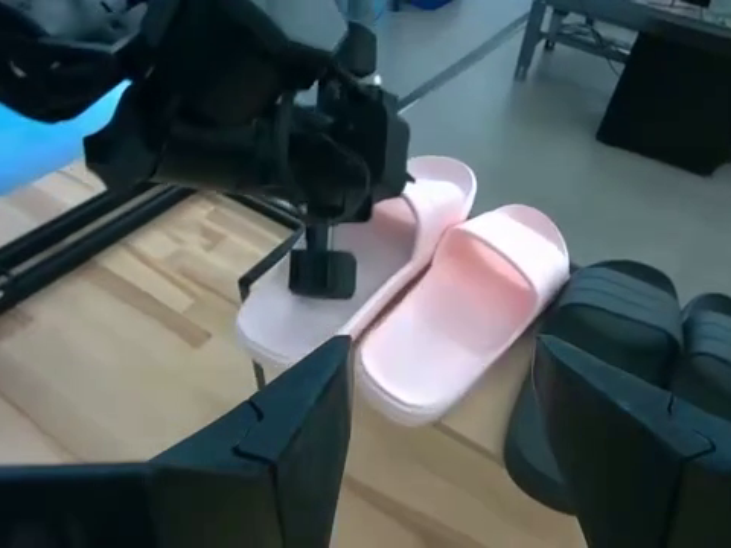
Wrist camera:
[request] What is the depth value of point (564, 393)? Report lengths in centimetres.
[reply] 8.9 cm
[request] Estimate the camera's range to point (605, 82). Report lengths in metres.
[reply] 2.987 m
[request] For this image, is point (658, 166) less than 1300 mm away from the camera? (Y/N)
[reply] N
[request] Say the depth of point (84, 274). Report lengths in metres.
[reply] 0.625 m
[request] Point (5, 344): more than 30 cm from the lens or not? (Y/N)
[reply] Y
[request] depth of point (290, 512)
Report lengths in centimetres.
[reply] 6.4 cm
